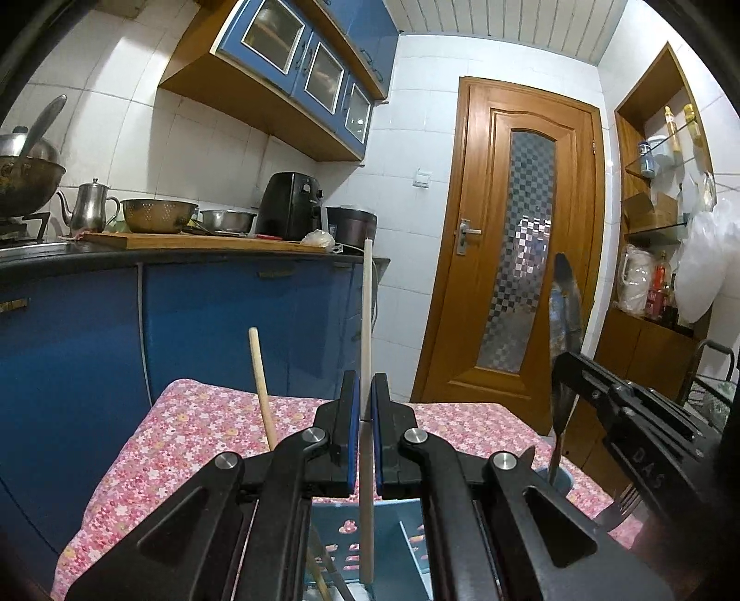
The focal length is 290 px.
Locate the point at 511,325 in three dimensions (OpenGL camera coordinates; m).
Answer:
(0.734, -0.086, -1.334)

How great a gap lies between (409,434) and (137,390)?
503mm

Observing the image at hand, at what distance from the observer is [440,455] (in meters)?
0.071

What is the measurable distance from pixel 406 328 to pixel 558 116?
152.4cm

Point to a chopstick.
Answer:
[366, 323]

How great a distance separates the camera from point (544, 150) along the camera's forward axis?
3.678 ft

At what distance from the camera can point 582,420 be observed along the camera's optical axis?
1031 mm

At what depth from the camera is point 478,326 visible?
4.508 ft

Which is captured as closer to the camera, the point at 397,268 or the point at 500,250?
the point at 500,250

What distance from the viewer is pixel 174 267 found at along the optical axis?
1.316 feet

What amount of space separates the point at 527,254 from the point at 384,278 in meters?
0.776

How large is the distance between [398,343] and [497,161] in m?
1.124

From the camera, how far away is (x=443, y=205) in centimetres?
136.9

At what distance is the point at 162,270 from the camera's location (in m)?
0.379

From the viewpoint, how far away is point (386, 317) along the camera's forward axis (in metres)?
1.553

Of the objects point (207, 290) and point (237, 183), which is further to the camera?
point (237, 183)

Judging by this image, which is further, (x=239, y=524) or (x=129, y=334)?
(x=129, y=334)

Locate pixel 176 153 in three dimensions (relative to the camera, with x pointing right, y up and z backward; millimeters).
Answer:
(-671, 545, -715)
